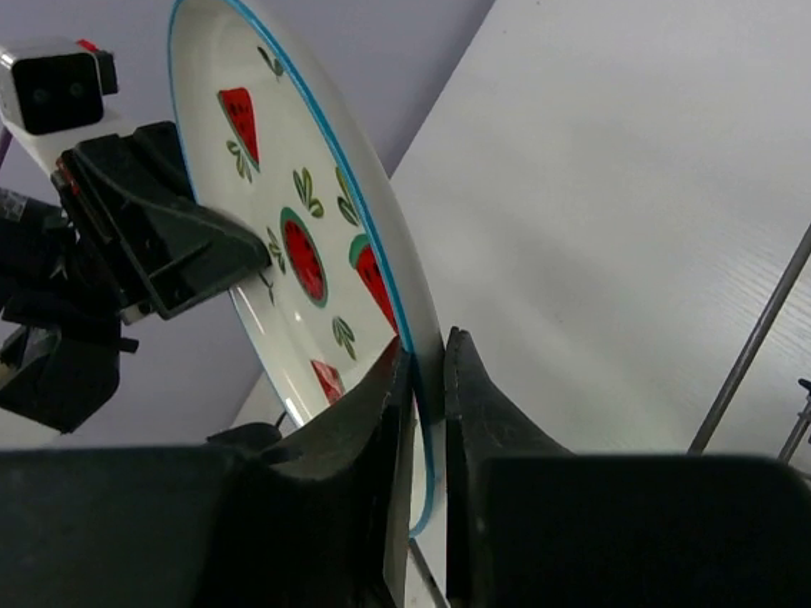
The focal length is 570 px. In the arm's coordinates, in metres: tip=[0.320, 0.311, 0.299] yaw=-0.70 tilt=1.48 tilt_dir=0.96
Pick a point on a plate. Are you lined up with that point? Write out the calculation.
Plate: pixel (281, 158)
Spot straight below the gripper: (795, 485)
Gap right in the picture ≈ -0.054 m
Gap up in the picture ≈ 0.084 m
Picture right, in the arm's axes = (cos(yaw), sin(yaw)) = (cos(-0.70), sin(-0.70)) = (0.765, -0.644)
Picture up, in the arm's axes = (-sin(yaw), cos(yaw)) = (0.644, 0.765)
Move = gap right * picture right + gap up * picture up = -0.054 * (0.765, -0.644) + 0.084 * (0.644, 0.765) = (0.013, 0.099) m
Target = tip + move = (0.320, 0.311) + (0.013, 0.099) = (0.333, 0.410) m
Distance to move = sqrt(0.013^2 + 0.099^2) = 0.100 m
Lined up (within 0.02 m)? 0.100 >= 0.02, so no
